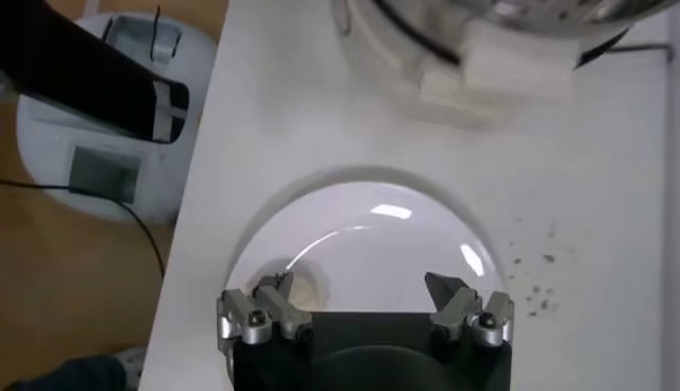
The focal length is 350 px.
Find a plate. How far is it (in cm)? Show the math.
Pixel: (367, 238)
Opposite edges: (246, 244), (485, 248)
Size in pixels = sqrt((485 - 246)**2 + (248 - 244)**2) = 239 px
Physical size ~ 26.8 cm
Depth = focal length * physical size / size in pixels = 350 * 26.8 / 239 = 39.2 cm
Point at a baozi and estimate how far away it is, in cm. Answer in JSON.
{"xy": [303, 289], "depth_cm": 38.9}
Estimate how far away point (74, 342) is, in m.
1.05
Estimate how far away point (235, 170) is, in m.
0.41
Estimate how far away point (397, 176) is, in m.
0.42
